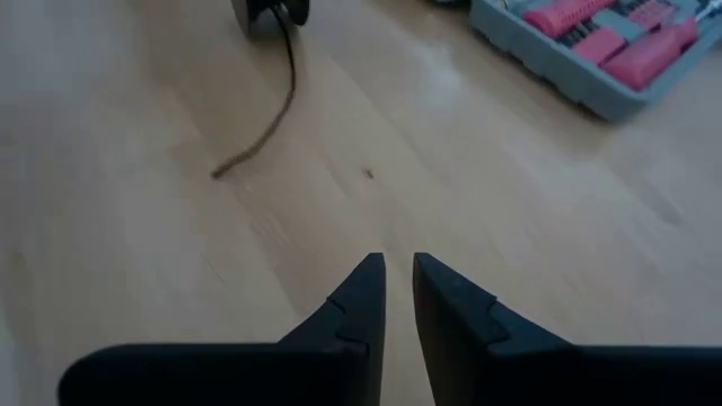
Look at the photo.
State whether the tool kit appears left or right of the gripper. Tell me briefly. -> My answer: right.
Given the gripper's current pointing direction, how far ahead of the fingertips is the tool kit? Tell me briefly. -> 140 mm in the pointing direction.
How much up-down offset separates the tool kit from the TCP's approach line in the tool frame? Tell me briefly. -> 67 mm up in the wrist view.
